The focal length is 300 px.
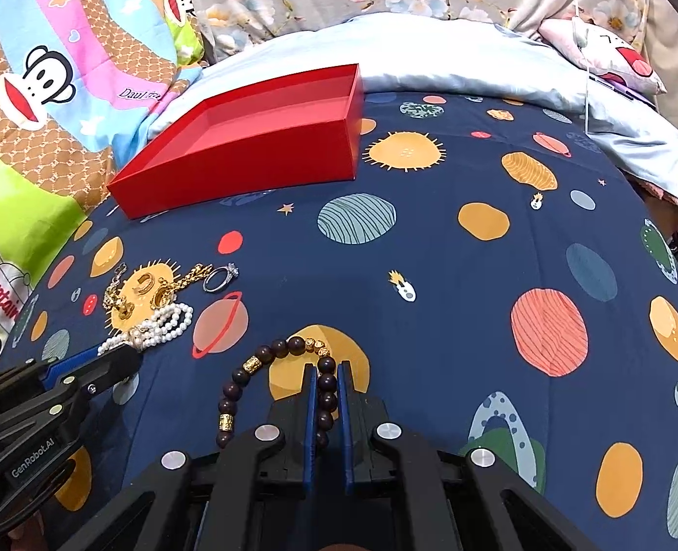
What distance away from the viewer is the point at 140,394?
0.132 m

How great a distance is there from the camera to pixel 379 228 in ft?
0.591

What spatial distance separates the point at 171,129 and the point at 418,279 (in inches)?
14.22

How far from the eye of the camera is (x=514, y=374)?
0.361ft

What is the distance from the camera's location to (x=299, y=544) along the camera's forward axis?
0.080 meters

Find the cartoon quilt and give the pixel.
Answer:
(33, 83)

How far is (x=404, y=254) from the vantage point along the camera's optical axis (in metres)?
0.164

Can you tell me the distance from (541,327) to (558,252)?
5.9 cm

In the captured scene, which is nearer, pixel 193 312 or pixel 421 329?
pixel 421 329

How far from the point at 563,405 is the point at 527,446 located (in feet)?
0.087

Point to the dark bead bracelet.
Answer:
(277,352)

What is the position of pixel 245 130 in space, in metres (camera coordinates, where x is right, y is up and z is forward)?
(-0.117, 0.188, 0.345)

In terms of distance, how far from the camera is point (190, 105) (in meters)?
0.425

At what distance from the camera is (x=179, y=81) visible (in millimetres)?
564

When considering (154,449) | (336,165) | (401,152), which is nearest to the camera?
(154,449)

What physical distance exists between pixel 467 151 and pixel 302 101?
0.844 ft

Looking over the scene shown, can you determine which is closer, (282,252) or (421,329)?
(421,329)

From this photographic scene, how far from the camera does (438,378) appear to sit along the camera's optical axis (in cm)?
11.7

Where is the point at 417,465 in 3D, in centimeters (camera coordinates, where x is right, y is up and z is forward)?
(2.0, -4.6, 6.1)
